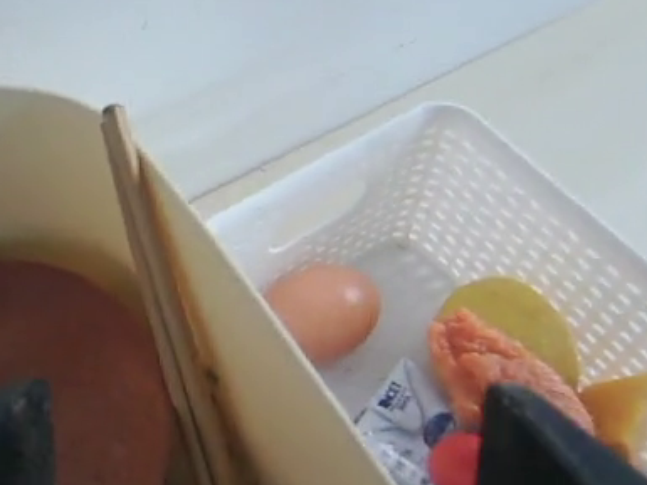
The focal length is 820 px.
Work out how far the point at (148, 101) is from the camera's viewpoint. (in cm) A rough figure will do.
36 centimetres
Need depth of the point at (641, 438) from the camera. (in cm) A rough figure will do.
32 centimetres
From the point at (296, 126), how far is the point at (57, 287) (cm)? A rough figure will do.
19 centimetres
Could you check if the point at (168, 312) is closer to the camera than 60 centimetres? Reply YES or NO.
YES
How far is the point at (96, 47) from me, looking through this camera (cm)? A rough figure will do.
31 centimetres
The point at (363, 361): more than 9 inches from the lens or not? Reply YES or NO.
YES
